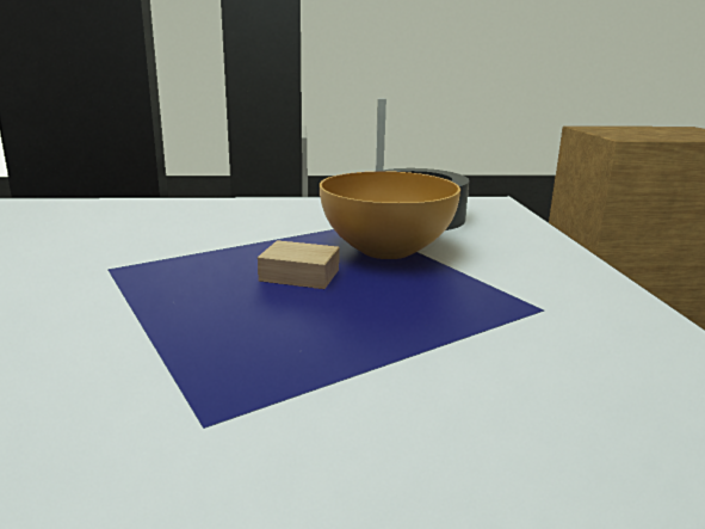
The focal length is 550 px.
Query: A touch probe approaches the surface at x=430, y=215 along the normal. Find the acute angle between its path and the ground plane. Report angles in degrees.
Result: 8°
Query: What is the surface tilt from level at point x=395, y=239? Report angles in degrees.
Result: 58°
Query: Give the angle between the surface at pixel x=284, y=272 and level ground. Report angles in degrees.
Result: 90°
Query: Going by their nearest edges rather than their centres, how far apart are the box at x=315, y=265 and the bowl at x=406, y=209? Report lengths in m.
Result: 0.016 m
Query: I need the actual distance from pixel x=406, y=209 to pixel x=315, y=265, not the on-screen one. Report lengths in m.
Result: 0.089 m
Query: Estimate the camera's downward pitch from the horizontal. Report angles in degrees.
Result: 21°
